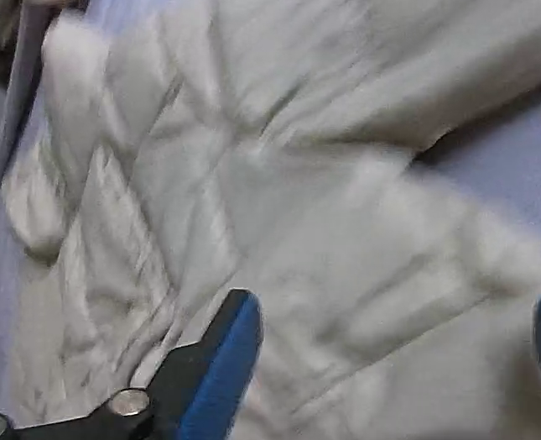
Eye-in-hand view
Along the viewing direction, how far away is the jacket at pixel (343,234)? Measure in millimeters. I'd say 170 millimeters.
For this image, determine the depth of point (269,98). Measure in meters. About 0.207 meters.
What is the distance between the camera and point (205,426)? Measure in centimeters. Roughly 8.8 centimeters from the viewpoint.
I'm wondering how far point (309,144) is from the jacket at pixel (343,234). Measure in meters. Estimated: 0.038 meters.
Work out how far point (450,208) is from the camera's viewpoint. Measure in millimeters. I'd estimate 151 millimeters.
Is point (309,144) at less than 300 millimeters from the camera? Yes
